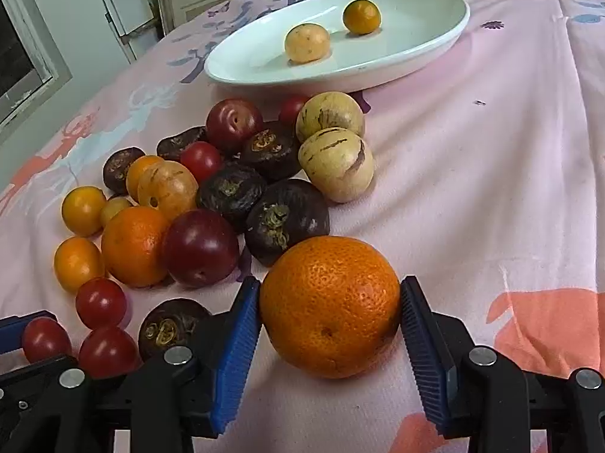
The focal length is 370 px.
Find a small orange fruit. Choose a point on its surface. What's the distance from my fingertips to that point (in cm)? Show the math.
Where the fingertips would meet: pixel (335, 294), depth ≈ 12.9 cm
Small orange fruit: pixel (331, 291), depth ≈ 10.2 cm
Ahead = object depth − fingertip depth = 10.2 − 12.9 = -2.7 cm
Right of the fingertips ≈ -0.1 cm
Down from the fingertips ≈ -0.9 cm
Total distance = √(ahead² + right² + down²) = √((-2.7)² + (-0.1)² + (-0.9)²) = 2.8 cm
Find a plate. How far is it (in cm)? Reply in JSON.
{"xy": [425, 20], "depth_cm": 34.0}
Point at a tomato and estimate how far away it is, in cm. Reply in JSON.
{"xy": [101, 299], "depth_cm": 16.0}
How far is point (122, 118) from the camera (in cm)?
37.6
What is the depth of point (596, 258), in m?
0.129
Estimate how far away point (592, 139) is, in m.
0.179
